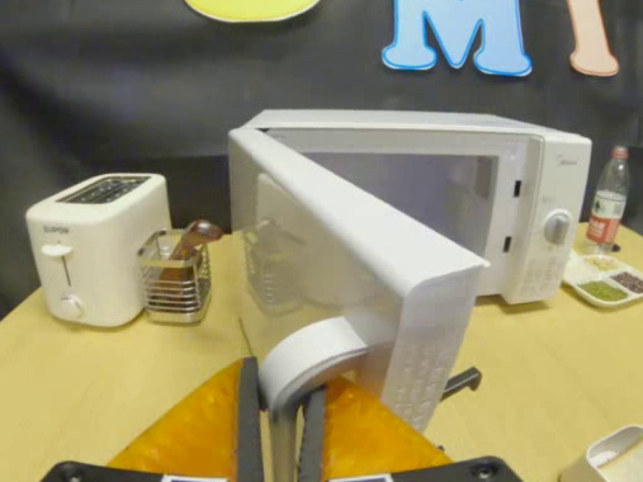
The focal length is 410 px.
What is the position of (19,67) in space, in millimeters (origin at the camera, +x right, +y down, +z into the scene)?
(-626, -389, 596)

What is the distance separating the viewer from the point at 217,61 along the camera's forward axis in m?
0.68

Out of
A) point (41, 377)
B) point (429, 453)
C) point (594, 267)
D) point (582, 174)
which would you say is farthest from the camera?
point (594, 267)

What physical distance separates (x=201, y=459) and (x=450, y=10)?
0.91 m

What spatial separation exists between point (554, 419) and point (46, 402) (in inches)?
20.35

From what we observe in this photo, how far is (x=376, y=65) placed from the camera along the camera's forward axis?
730mm

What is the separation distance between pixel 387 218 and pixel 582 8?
3.515 feet

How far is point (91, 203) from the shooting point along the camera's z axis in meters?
0.45

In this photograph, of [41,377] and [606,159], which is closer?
[41,377]

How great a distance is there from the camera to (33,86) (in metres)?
0.62

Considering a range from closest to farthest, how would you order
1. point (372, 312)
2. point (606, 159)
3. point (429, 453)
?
point (429, 453)
point (372, 312)
point (606, 159)

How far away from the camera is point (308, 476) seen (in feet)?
0.28

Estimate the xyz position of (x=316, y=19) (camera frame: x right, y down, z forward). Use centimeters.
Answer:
(0.1, -48.1, 67.6)

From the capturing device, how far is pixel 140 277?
48.0 cm

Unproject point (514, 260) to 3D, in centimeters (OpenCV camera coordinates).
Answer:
(25.9, 3.8, 50.3)

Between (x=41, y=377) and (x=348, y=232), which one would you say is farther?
(x=41, y=377)

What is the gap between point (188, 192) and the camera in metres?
0.77

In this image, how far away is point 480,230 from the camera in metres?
0.52

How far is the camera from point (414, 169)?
579 mm

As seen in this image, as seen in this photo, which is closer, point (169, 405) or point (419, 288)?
point (419, 288)

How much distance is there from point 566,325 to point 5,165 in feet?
3.60

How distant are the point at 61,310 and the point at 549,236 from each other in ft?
2.10

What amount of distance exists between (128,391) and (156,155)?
0.54 m
